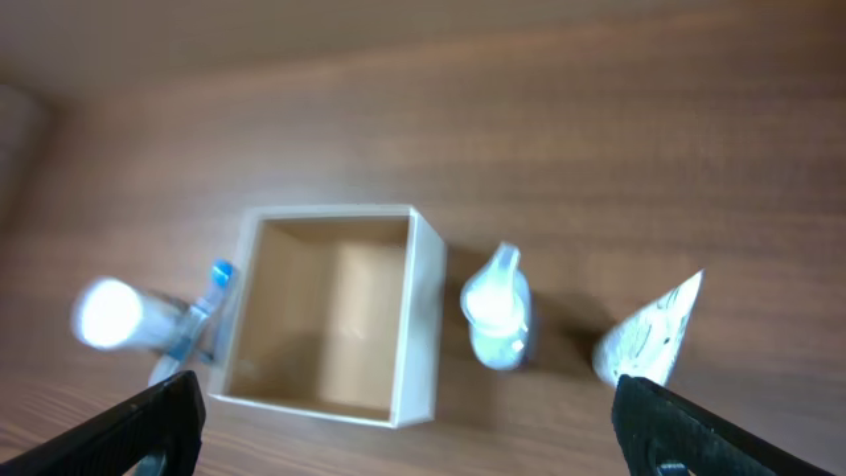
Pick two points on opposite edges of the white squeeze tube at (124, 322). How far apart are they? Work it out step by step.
Real size ≈ 7.3 cm
Edges: (112, 350), (138, 291)
Size in the image = sqrt((138 - 112)^2 + (350 - 291)^2) = 64 px
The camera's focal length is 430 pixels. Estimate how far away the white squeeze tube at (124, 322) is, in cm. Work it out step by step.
Distance from the camera = focal length * real size / size in the image = 430 * 7.3 / 64 = 49.0 cm
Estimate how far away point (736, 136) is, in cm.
42.2
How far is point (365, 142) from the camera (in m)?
0.568
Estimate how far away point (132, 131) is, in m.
0.740
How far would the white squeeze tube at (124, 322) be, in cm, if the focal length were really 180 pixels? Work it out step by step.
Distance from the camera = focal length * real size / size in the image = 180 * 7.3 / 64 = 20.5 cm
